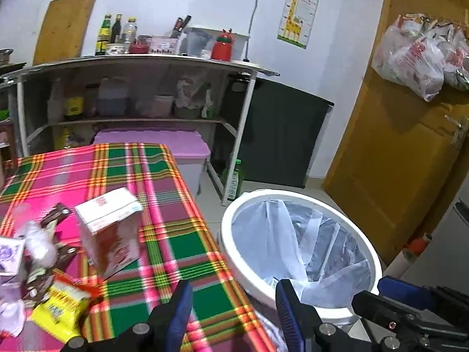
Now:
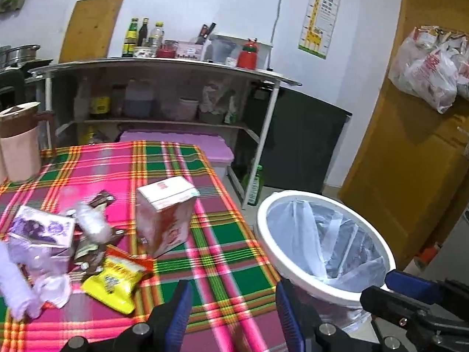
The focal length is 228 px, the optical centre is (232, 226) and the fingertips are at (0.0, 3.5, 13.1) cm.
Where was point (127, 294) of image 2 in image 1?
[72, 324]
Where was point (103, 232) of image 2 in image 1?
[48, 256]
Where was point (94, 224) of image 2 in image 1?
[40, 247]
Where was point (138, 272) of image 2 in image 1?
[82, 300]
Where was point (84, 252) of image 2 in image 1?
[34, 277]
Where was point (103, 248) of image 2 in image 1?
[51, 272]
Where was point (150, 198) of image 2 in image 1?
[86, 218]
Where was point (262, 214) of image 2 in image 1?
[227, 220]
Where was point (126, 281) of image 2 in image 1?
[70, 311]
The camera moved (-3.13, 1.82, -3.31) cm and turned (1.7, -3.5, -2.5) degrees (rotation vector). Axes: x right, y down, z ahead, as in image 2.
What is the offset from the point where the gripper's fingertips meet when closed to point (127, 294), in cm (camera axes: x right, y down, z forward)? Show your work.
In image 1: (72, 324)
Lens distortion: too large to triangulate
Depth ≈ 16.8 cm
Right of the camera ≈ -8.7 cm
Down from the camera ≈ 5.6 cm
From the fingertips = (right, down, depth) − fingertips = (-8.7, 5.6, 16.8) − (0.0, 3.5, 13.1) = (-8.7, 2.1, 3.7) cm
Would the fingertips close on that exact spot? no
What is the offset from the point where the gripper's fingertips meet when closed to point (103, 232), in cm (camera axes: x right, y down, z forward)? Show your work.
In image 1: (48, 256)
Lens distortion: too large to triangulate
Depth ≈ 19.3 cm
Right of the camera ≈ -12.4 cm
Down from the camera ≈ 0.6 cm
From the fingertips = (right, down, depth) − fingertips = (-12.4, 0.6, 19.3) − (0.0, 3.5, 13.1) = (-12.4, -2.9, 6.2) cm
Would the fingertips close on that exact spot? no
